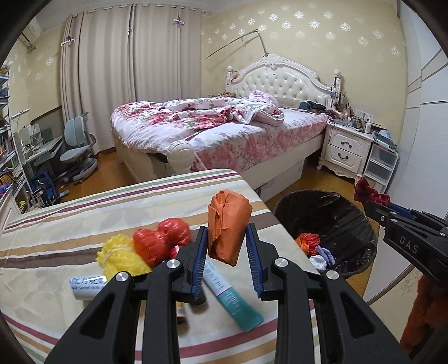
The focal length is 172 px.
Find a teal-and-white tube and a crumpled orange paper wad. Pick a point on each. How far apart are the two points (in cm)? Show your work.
Teal-and-white tube: at (232, 297), depth ≈ 14.7 cm
Crumpled orange paper wad: at (228, 225), depth ≈ 11.4 cm
Offset across the image ≈ 8.4 cm
Depth offset = 14.7 - 11.4 = 3.3 cm
Distance = √(offset across the image² + depth offset²) = √(8.4² + 3.3²) = 9.0 cm
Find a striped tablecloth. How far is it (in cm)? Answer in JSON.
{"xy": [84, 213], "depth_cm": 25.3}
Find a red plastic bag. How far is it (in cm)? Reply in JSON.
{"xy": [159, 240], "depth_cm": 17.8}
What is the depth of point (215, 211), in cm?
11.7
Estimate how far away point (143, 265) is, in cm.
14.0
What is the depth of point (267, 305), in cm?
14.6
